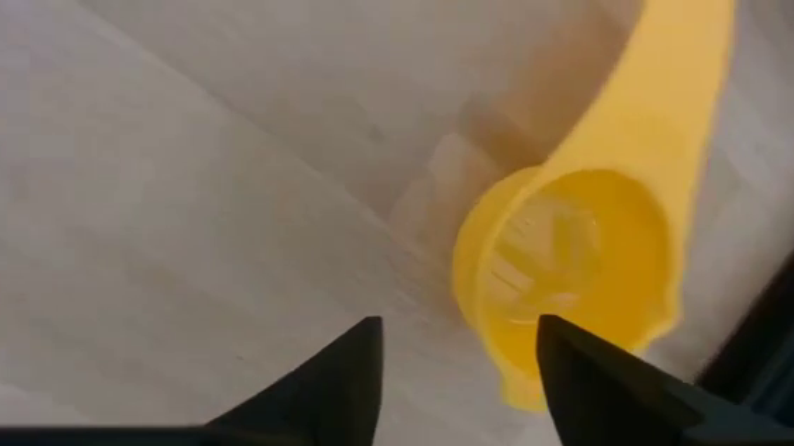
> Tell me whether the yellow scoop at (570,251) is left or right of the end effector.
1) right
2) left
1)
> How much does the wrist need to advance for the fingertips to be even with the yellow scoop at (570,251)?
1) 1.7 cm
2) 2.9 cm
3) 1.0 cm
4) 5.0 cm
2)
